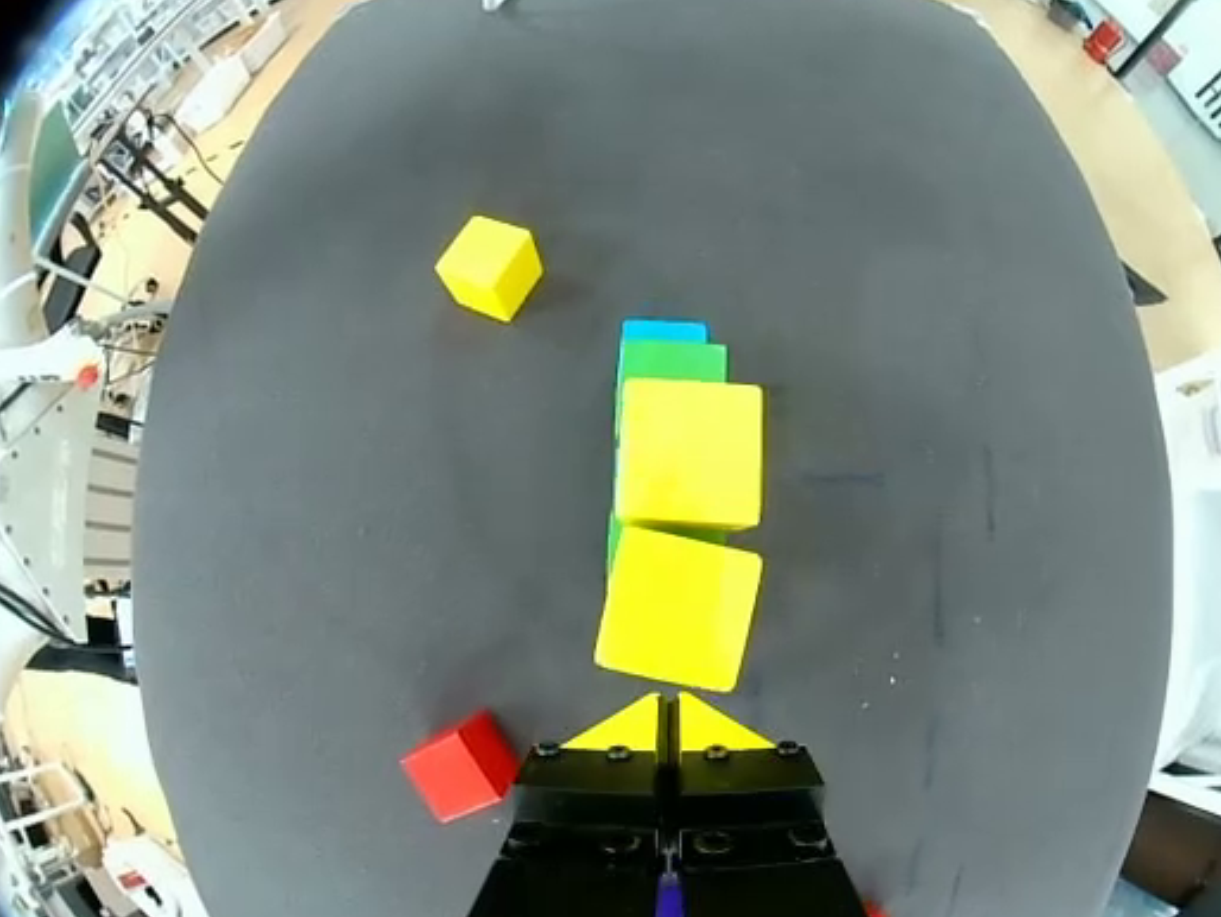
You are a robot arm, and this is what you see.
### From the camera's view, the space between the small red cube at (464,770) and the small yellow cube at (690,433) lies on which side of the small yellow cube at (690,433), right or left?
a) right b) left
b) left

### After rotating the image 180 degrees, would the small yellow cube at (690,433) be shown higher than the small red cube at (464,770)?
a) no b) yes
a) no

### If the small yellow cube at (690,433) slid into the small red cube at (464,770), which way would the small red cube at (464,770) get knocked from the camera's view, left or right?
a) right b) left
b) left

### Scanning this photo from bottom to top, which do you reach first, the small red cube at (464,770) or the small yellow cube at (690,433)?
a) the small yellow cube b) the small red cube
b) the small red cube

